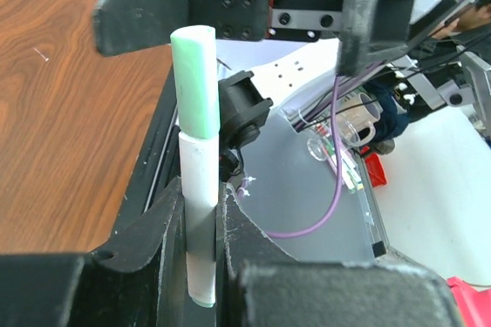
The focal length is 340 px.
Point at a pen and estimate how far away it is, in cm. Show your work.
Pixel: (199, 164)
Edges: (180, 167), (218, 165)
Apparent size = sqrt((218 - 180)^2 + (167 - 165)^2) = 38 px
Real size: about 1.2 cm
Depth = focal length * real size / apparent size = 340 * 1.2 / 38 = 10.7 cm
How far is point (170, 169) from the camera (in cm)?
49.2
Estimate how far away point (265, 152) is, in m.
0.67
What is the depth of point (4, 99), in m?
0.39
